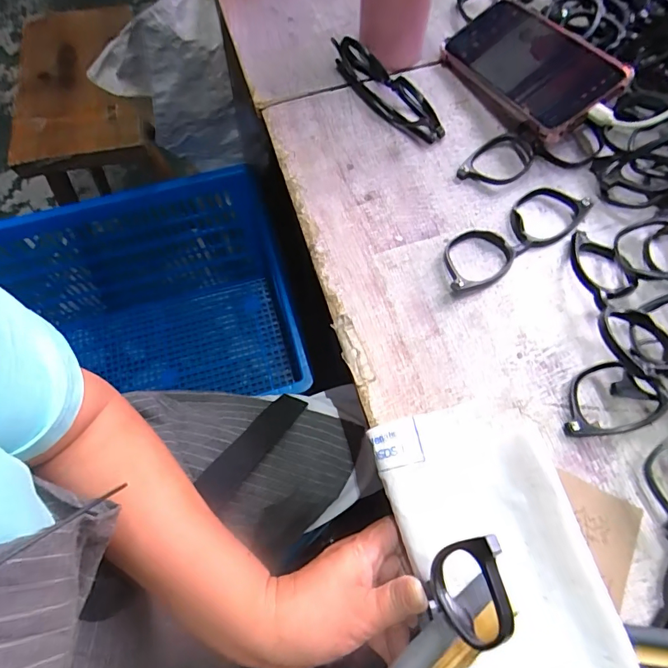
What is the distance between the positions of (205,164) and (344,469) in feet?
2.078

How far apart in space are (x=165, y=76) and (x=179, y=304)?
659 millimetres

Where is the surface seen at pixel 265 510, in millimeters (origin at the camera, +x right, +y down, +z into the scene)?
(-65, 168, 412)

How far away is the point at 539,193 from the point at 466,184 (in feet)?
0.201

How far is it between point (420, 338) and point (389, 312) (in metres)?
0.031

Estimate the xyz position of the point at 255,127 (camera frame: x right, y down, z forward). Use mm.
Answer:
(-130, -343, 719)

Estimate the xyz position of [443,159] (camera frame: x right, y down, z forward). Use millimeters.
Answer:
(99, -158, 393)

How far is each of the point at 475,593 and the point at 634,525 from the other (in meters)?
0.116

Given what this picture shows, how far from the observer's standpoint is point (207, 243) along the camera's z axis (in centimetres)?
97.9

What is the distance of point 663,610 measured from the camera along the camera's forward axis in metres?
0.256

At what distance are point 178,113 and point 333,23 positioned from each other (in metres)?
0.287

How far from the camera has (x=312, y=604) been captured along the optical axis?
0.255 meters

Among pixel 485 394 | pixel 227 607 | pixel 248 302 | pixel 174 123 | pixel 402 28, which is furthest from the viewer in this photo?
pixel 248 302

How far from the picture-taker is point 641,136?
1.252 ft

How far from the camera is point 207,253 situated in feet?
3.335

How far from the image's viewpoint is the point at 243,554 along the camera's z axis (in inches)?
11.00

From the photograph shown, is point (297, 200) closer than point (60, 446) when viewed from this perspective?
No

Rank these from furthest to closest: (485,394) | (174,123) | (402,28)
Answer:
(174,123), (402,28), (485,394)

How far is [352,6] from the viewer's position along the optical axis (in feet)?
1.584

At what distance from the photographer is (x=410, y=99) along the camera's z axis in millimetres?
395

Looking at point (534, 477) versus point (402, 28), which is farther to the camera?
point (402, 28)

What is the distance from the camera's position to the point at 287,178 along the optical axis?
1.278ft

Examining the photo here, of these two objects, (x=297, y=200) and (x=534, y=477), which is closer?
(x=534, y=477)
